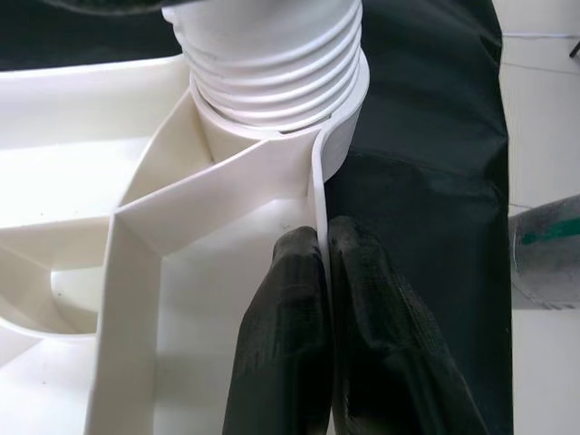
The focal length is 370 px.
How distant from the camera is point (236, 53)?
0.289 feet

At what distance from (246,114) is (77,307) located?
0.109 meters

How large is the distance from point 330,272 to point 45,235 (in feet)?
0.385

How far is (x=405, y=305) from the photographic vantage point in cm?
6.2

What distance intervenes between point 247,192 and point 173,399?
0.248 ft

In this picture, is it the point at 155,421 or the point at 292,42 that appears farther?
the point at 155,421

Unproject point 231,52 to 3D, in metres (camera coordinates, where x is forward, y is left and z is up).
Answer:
(0.088, 0.015, 0.039)

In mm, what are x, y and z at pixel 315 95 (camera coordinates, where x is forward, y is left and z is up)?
(105, -6, 34)

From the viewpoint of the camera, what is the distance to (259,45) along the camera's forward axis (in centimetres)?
8.5

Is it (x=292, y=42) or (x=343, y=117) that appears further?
(x=343, y=117)

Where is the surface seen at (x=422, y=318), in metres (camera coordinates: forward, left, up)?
(0.062, -0.022, -0.017)

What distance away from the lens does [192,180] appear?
0.387ft

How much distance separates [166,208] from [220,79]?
0.158ft

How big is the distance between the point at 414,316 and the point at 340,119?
7.3cm

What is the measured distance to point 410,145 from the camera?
6.86 inches

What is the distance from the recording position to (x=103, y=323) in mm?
110

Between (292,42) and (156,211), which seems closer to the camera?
(292,42)

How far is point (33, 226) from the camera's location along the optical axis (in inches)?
5.37

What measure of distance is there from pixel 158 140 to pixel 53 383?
0.326 feet

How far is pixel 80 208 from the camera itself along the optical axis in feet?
0.546

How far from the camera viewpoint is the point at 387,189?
163 millimetres
